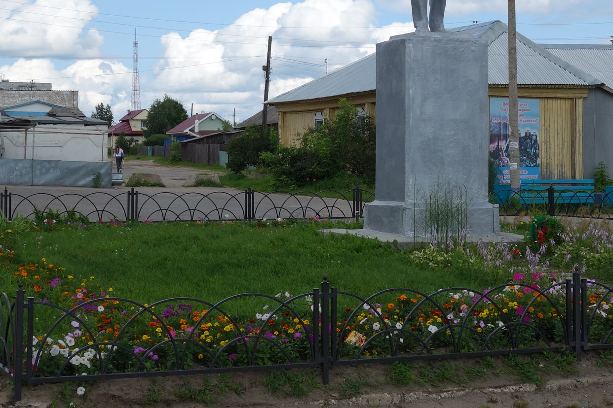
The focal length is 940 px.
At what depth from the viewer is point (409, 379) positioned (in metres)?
6.71

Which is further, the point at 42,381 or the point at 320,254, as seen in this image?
the point at 320,254

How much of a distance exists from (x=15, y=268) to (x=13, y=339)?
12.5ft

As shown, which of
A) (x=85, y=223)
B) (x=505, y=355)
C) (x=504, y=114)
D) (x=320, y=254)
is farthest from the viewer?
(x=504, y=114)

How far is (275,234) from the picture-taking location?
12177 mm

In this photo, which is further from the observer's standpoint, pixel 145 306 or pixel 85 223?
pixel 85 223

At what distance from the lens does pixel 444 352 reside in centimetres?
702

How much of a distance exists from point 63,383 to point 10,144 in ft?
111

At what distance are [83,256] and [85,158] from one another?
98.5 feet

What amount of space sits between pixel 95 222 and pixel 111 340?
30.4 ft

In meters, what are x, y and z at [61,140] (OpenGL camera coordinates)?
(-10.33, 2.68, -39.33)

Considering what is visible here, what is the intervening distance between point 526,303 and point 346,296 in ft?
5.00

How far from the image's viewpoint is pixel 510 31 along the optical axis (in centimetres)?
2259

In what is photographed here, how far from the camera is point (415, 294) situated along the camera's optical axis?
7388 mm

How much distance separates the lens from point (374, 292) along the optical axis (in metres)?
7.82

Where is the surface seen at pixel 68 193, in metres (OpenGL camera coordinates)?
(-6.97, 0.31, -27.48)

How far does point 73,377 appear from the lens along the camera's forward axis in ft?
19.8

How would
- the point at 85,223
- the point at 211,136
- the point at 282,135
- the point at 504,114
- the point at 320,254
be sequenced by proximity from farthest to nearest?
the point at 211,136 → the point at 282,135 → the point at 504,114 → the point at 85,223 → the point at 320,254

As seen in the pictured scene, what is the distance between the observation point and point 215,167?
52.6 m

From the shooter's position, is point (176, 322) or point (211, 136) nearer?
point (176, 322)

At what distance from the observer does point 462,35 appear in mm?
12081

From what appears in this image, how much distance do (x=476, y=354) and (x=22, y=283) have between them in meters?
4.13

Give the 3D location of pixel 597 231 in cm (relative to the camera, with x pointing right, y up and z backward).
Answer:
(386, -35, -1261)
